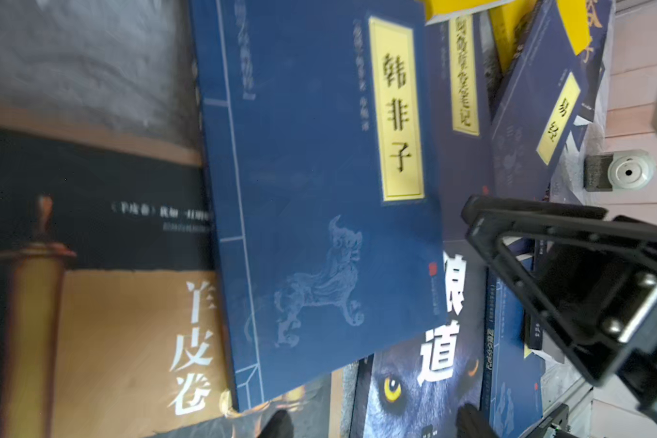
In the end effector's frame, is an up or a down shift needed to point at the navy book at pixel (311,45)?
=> Up.
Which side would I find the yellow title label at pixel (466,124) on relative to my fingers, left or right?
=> Right.
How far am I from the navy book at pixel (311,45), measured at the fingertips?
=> 148 millimeters.
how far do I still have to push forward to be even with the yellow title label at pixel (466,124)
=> 199 millimeters.
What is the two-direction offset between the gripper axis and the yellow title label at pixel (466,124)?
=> 70 millimeters to the right / 46 millimeters up.
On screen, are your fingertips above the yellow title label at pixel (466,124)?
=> No.
